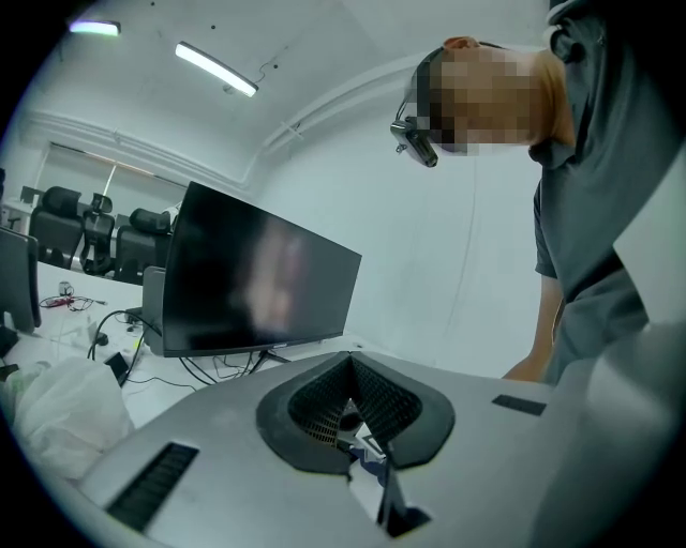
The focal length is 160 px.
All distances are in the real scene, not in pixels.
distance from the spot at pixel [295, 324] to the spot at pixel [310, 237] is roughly 27.6cm
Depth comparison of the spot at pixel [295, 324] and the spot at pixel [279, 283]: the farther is the spot at pixel [295, 324].
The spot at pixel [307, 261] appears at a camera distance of 46.9cm.
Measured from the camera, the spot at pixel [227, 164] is 191.4cm away.
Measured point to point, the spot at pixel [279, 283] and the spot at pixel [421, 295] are 76.2cm apart.
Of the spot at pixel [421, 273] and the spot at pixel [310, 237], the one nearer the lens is the spot at pixel [310, 237].
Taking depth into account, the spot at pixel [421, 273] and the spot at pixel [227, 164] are 306.2cm apart.
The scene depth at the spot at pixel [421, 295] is 86.3cm.
